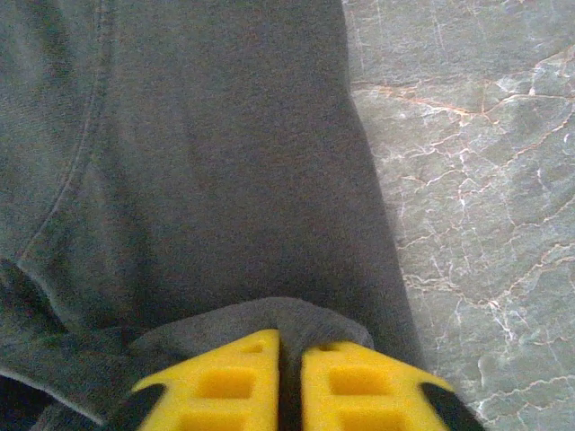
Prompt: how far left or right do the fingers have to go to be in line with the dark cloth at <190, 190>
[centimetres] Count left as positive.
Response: +3.8

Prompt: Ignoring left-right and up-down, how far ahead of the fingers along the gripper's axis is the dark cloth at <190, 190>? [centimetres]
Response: 5.5

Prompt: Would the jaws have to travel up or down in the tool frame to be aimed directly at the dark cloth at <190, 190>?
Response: up

